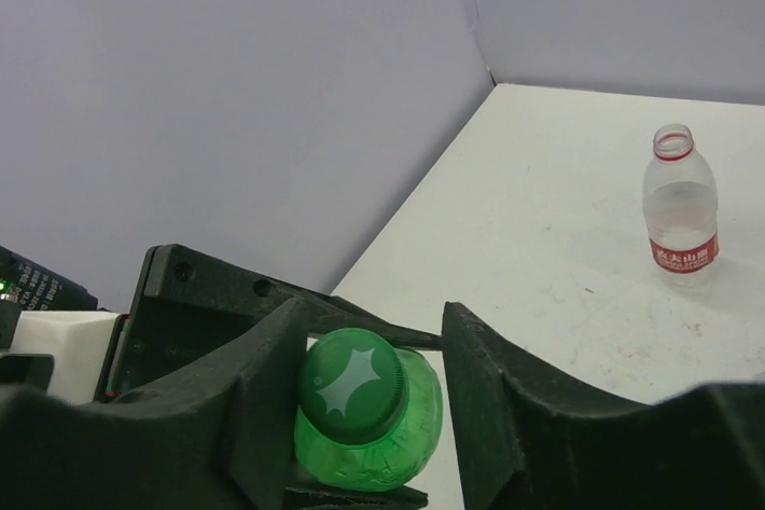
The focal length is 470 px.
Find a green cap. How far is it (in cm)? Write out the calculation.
Location: (353, 374)
Edges: (352, 328), (352, 444)
Apparent span = 444 - 328 = 116 px
Actual span ≈ 3.1 cm
Depth = focal length × actual span / apparent span = 470 × 3.1 / 116 = 12.6 cm
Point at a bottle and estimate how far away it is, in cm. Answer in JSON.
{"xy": [680, 185], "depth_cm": 43.0}
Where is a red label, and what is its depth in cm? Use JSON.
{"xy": [683, 262], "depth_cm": 50.1}
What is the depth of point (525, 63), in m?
0.86
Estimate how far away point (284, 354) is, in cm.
11.3
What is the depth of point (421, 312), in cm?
72.3
